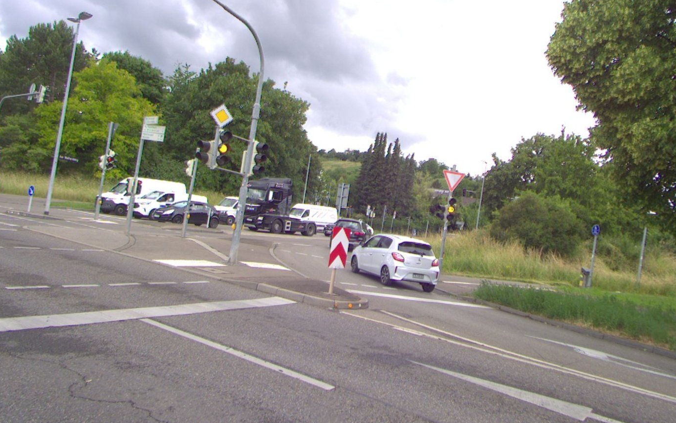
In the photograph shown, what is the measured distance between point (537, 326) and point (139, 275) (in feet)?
27.3

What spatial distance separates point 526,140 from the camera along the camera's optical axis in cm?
4557

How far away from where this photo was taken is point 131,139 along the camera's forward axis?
162 ft

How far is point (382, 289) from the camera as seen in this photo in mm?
12882

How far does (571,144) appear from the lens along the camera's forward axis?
34343 mm

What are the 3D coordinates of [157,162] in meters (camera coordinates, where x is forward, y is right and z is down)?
(53.75, -19.25, -4.96)

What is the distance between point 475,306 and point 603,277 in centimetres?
1384

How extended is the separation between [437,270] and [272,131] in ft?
162

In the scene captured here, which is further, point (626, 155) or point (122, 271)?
point (626, 155)

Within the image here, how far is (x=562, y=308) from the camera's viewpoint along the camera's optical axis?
37.4 ft

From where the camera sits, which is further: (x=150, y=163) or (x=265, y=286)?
(x=150, y=163)

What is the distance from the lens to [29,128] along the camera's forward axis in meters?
46.4

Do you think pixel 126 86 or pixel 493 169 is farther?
pixel 126 86

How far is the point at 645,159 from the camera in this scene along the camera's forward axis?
936 centimetres

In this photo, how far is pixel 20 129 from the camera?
4624 centimetres

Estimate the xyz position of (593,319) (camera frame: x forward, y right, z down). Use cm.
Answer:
(1076, 588, 238)

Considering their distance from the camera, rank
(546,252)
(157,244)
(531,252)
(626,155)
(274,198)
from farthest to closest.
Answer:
(274,198) > (546,252) > (531,252) > (157,244) > (626,155)

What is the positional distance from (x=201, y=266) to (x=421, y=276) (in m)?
5.88

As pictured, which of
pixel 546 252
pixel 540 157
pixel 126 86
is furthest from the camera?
pixel 126 86

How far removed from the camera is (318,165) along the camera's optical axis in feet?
237

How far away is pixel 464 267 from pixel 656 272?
13.1 metres

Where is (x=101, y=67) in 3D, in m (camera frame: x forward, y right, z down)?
(49.67, -23.15, -13.54)

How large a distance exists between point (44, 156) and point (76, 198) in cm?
1116
